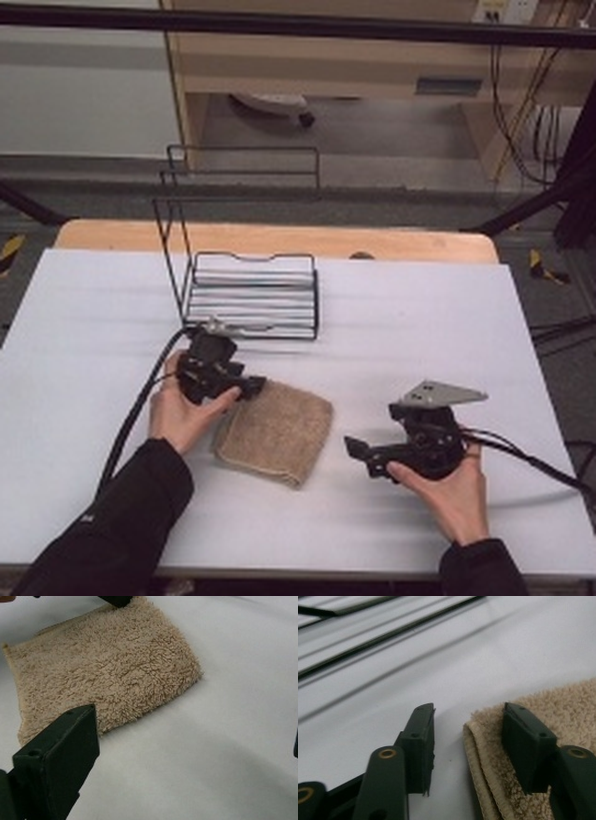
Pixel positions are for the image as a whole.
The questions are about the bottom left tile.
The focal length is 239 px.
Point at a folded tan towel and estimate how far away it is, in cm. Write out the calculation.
Position in the image: (101, 669)
Edges: (19, 703), (183, 637)
Apparent size = √((183 − 19)² + (703 − 637)²) = 177 px
True size ≈ 12.8 cm
Depth = focal length × true size ÷ apparent size = 239 × 12.8 ÷ 177 = 17.3 cm
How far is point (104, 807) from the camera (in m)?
0.134
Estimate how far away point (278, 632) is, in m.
0.183
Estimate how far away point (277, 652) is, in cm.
17.2
